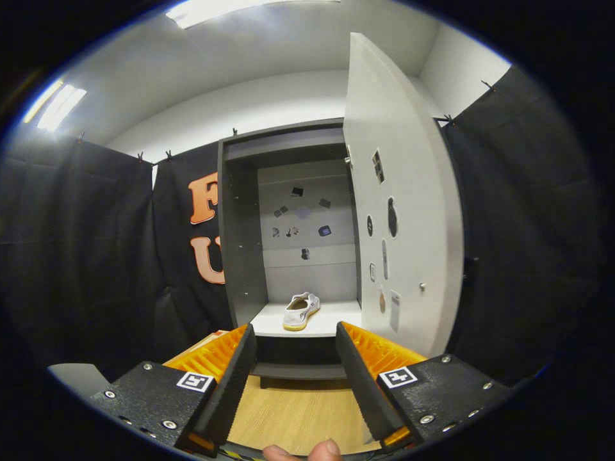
What's the range from the camera to the small dark stickers seen at x=325, y=232? Report lengths in cm. Leave out the unit.
Answer:
71.8
I'd like the distance from the camera to the cabinet shelf seen at x=328, y=326. Report lengths in cm. Leave out the unit.
Answer:
47.6
Find out if the shoe cabinet seen at x=241, y=242 is farther than 20 centimetres from the camera
Write 1 for yes and 0 for no.
Answer:
1
Distance, the small dark stickers seen at x=325, y=232 to the cabinet shelf seen at x=328, y=326? Report lengths in cm. Leave out the unit.
Answer:
36.2
Has the spot at x=463, y=175 got more than 36 centimetres of space between it and the camera? Write 1 for yes and 0 for no.
Answer:
1
What's the 3D distance the spot at x=277, y=318 to the shoe cabinet seen at x=241, y=242? Report lengths in cm. Leave out the unit.
Answer:
27.0
